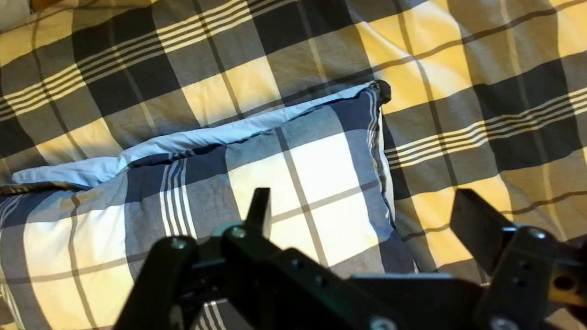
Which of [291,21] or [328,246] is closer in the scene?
[328,246]

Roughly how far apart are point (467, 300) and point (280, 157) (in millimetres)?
336

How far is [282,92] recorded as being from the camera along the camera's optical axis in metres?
0.567

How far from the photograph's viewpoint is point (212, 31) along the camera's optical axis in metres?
0.550

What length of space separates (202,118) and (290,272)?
0.540m

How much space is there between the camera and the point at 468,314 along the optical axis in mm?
83

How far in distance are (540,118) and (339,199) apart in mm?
397

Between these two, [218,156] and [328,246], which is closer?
[328,246]

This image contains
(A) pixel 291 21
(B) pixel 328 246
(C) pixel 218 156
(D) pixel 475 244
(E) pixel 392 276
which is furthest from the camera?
(A) pixel 291 21

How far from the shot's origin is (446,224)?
0.613 metres

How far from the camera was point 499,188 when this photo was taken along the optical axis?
587mm

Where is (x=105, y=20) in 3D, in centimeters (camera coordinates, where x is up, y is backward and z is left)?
(25.2, -58.1, 32.8)

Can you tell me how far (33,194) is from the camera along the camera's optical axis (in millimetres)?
509

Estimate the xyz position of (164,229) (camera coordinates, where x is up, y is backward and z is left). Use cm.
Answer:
(-7.8, -41.9, 16.4)

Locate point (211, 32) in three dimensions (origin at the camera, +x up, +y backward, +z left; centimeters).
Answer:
(22.0, -55.0, 13.8)

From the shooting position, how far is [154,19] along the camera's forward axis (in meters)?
0.555

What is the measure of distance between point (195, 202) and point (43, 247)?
217mm

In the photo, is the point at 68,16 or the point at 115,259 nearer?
the point at 115,259

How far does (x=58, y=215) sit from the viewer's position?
1.496 ft

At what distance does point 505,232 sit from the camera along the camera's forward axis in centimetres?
12.3

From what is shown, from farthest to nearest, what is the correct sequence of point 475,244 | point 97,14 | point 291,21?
point 97,14 > point 291,21 > point 475,244

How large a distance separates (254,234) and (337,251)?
311mm

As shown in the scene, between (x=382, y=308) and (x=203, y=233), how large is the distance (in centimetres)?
37.1
